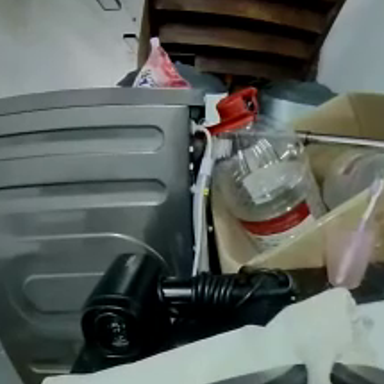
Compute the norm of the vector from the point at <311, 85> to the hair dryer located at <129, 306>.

141.7 cm.

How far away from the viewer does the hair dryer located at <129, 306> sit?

25.6 cm.

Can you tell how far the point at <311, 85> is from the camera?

131.0 cm.

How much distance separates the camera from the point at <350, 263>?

34.3 cm.

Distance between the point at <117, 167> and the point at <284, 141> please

37.8 cm.

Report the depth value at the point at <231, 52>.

208.8 cm.

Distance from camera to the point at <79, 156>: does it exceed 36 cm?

Yes.

